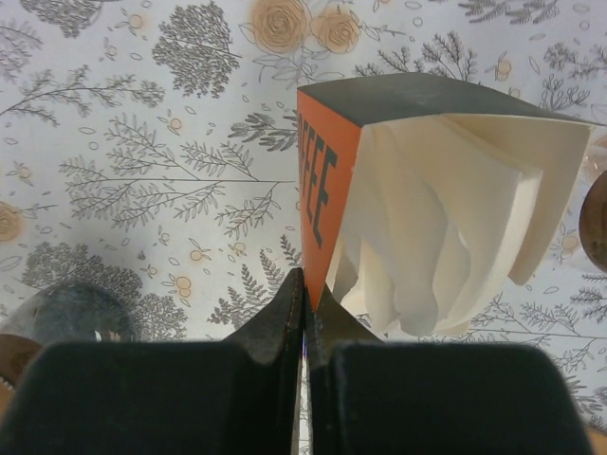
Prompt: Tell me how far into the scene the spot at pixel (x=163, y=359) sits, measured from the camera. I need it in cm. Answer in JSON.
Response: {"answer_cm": 3.3}

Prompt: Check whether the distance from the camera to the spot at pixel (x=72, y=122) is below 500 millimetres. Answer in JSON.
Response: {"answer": true}

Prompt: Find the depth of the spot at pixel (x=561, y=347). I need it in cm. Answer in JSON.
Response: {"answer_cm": 29.7}

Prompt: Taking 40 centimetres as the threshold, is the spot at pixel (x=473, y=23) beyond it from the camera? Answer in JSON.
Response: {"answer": false}

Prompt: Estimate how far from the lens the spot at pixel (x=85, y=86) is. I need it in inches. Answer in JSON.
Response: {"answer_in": 10.2}

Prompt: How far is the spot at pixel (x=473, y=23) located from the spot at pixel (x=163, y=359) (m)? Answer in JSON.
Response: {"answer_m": 0.301}

